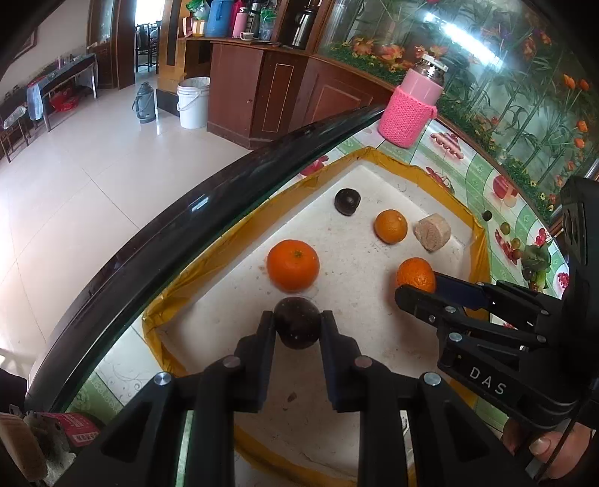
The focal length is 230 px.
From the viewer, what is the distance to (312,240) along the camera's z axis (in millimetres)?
188

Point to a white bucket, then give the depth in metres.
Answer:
(192, 100), 1.226 metres

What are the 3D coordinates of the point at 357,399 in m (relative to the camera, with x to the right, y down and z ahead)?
(0.020, 0.046, 0.063)

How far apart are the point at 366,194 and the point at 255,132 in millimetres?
1348

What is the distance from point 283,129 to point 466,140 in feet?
3.584

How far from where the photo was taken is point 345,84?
942 millimetres

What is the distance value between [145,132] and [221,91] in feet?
2.356

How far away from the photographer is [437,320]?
112mm

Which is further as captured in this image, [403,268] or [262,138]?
[262,138]

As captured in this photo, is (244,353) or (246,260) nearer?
(244,353)

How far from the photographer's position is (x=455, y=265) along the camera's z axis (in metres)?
0.220

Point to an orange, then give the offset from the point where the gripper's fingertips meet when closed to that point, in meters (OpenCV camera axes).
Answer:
(416, 273), offset (0.085, -0.024, 0.017)

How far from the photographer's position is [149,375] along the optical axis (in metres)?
0.105

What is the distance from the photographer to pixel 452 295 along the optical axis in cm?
14.5

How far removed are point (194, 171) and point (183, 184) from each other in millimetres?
120

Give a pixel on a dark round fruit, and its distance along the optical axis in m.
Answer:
(297,321), 0.113 m

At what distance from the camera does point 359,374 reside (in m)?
0.070

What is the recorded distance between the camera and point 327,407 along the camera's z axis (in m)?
0.122

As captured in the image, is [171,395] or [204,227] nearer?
[171,395]

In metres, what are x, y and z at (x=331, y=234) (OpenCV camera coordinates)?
(0.031, -0.020, 0.196)
